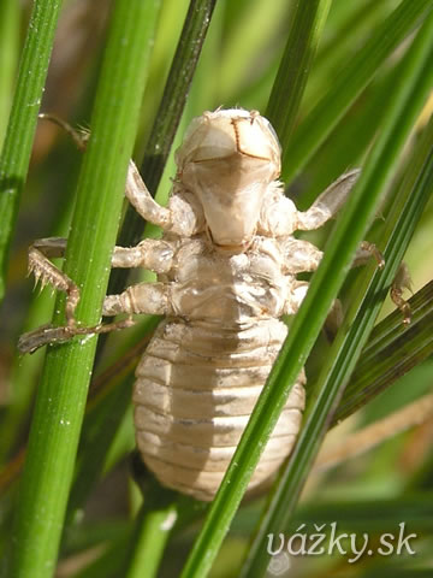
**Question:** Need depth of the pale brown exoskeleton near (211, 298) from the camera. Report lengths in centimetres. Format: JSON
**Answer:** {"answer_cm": 6.7}

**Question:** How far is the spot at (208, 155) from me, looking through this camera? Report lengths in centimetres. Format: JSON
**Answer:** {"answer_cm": 6.7}

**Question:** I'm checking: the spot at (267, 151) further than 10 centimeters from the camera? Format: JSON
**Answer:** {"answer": false}

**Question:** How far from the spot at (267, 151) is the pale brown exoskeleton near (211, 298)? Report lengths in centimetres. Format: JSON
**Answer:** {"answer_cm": 0.8}

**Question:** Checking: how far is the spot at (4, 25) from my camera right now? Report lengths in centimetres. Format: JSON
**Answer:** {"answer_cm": 8.5}

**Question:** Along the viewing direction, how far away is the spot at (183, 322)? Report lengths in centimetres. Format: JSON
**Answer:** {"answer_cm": 6.8}

